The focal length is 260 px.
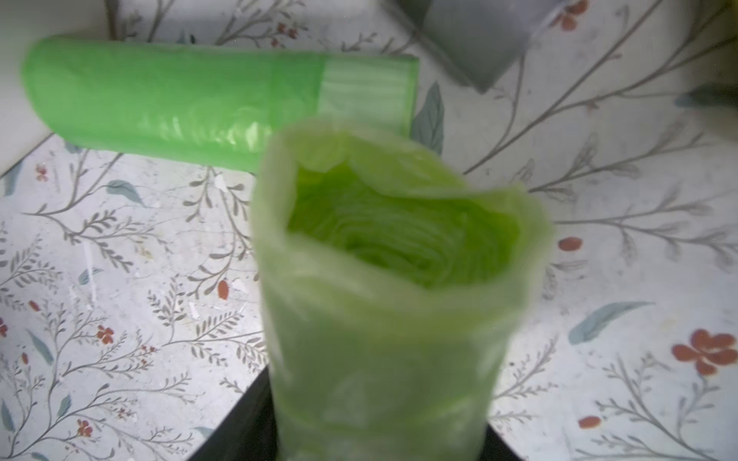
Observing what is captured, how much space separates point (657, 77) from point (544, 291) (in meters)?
0.081

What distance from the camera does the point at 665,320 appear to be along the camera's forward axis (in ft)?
0.340

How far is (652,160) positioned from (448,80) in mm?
79

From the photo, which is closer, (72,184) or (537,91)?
(537,91)

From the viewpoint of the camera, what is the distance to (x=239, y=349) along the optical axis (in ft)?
0.496

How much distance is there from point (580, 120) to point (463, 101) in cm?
4.3

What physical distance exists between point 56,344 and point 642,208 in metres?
0.348

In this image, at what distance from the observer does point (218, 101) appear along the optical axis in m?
0.087

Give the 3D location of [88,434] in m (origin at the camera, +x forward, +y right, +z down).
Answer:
(0.197, -0.205, 0.149)

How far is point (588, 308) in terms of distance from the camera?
0.356 ft

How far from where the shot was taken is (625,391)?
0.366 ft

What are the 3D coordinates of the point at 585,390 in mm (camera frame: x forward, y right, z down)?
(115, 102, 68)

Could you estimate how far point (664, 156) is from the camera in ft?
0.308

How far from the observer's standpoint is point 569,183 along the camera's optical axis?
0.333 ft

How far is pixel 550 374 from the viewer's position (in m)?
0.117

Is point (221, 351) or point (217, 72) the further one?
point (221, 351)
